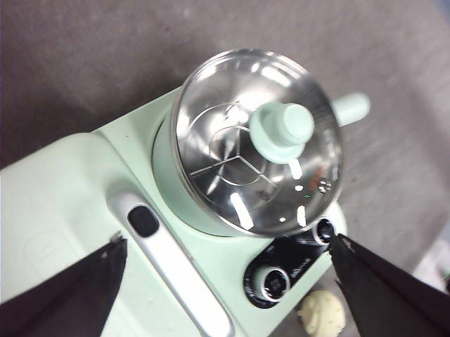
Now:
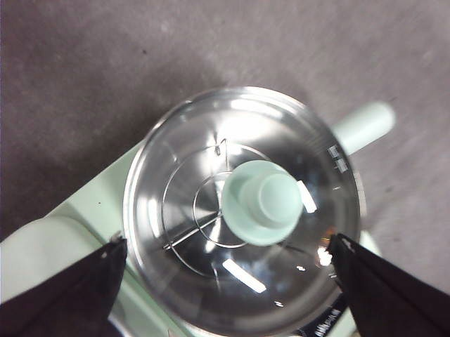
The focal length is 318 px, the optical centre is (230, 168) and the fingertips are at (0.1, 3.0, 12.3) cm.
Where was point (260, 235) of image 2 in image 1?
[277, 154]
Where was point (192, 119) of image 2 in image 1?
[222, 72]
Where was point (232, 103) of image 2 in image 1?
[253, 66]
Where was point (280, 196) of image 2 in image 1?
[297, 122]
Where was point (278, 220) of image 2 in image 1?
[295, 138]
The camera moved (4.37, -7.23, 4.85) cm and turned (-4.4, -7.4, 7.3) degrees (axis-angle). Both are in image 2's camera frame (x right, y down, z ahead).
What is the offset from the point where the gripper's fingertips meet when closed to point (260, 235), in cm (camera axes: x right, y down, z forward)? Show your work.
Same point in image 1: (277, 154)
Lens distortion: small
With the camera's turn undone = (277, 154) rotated by (4.4, 7.4, -7.3) degrees = (317, 120)
Disparity in y = 120 - 235 = -115 px
Pixels from centre = 120 - 168 = -48 px
Depth = (focal length * move down - pixels from centre * move ahead) / disparity = (318 * (-7.23) - (-48) * 4.85) / (-115) = (-2299.14 - (-232.8)) / (-115) = -2066.34 / (-115) = 18.0 cm
Right of the camera = (x - centre x) * depth / focal length = (260 - 230) * 18.0 / 318 = 1.7 cm
Down from the camera = (y - centre y) * depth / focal length = (235 - 168) * 18.0 / 318 = 3.8 cm
From the fingertips = (right, down, depth) - fingertips = (1.7, 3.8, 18.0) - (0.1, 3.0, 12.3) = (1.6, 0.8, 5.7) cm
Between the fingers? no
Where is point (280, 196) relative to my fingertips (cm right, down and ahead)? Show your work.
Same point in image 1: (297, 122)
Lens distortion: small
With the camera's turn undone = (297, 122) rotated by (4.4, 7.4, -7.3) degrees = (334, 83)
Disparity in y = 83 - 196 = -113 px
Pixels from centre = 83 - 168 = -85 px
Depth = (focal length * move down - pixels from centre * move ahead) / disparity = (318 * (-7.23) - (-85) * 4.85) / (-113) = (-2299.14 - (-412.25)) / (-113) = -1886.89 / (-113) = 16.7 cm
Right of the camera = (x - centre x) * depth / focal length = (280 - 230) * 16.7 / 318 = 2.6 cm
Down from the camera = (y - centre y) * depth / focal length = (196 - 168) * 16.7 / 318 = 1.5 cm
From the fingertips = (right, down, depth) - fingertips = (2.6, 1.5, 16.7) - (0.1, 3.0, 12.3) = (2.5, -1.5, 4.4) cm
Between the fingers? no
